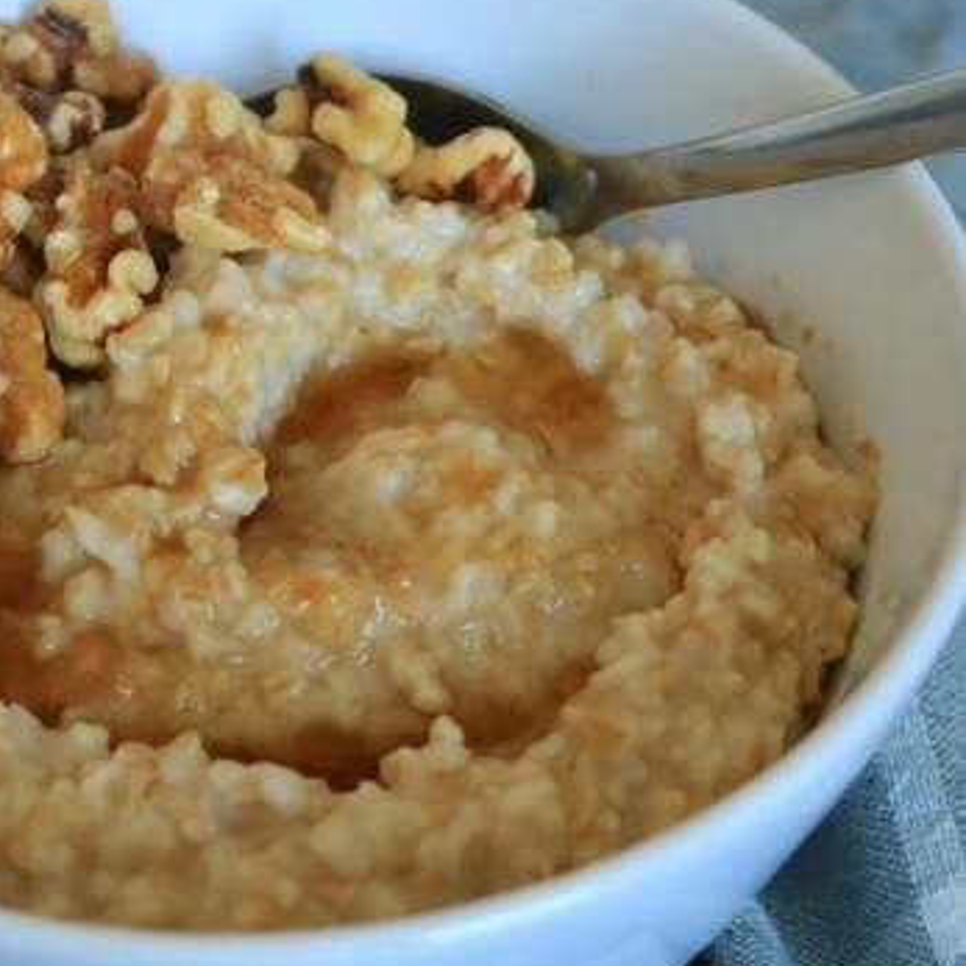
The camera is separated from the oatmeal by 333 millimeters.
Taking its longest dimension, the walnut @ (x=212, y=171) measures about 25 millimeters.
